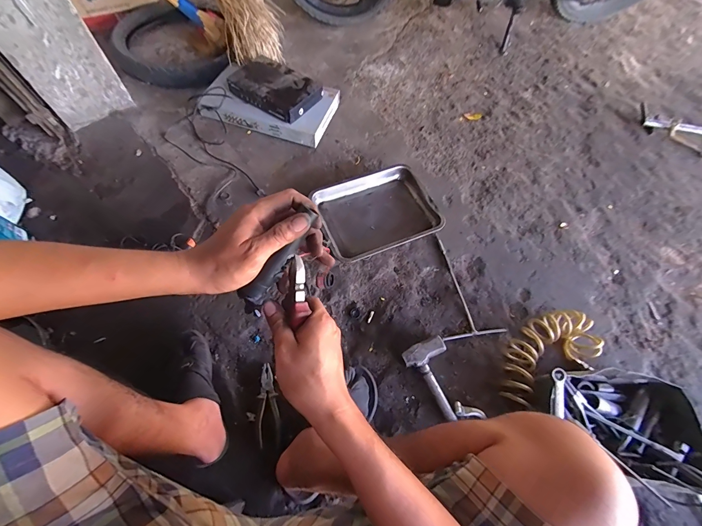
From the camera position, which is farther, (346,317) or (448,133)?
(448,133)

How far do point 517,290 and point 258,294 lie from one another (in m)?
0.776

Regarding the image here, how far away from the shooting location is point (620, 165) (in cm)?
111.1

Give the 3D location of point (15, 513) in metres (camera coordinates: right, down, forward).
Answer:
(-0.274, 0.204, 0.263)

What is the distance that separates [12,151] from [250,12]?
2.901 feet

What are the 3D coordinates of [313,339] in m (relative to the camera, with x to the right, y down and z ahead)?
(-0.039, 0.080, 0.336)

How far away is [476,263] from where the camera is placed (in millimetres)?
933

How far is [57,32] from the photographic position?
0.863 m

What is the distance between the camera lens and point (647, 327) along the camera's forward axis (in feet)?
2.839

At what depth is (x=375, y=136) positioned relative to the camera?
1.149m

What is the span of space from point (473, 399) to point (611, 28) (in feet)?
5.961

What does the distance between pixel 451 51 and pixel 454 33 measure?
135 millimetres

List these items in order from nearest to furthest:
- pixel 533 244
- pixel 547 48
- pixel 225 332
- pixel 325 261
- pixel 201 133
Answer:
pixel 325 261 < pixel 225 332 < pixel 533 244 < pixel 201 133 < pixel 547 48

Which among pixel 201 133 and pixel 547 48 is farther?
pixel 547 48

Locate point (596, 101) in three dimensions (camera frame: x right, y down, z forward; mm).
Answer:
(962, -635, 1267)

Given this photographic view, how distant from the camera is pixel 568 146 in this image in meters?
1.155

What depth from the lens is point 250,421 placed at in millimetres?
711

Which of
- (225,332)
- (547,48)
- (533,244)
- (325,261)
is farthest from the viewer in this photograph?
(547,48)

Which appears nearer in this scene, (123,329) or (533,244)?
(123,329)

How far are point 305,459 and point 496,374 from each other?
0.472 m

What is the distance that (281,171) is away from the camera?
1.040 m

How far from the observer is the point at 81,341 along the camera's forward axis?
0.778m

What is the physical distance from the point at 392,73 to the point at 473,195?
647 mm
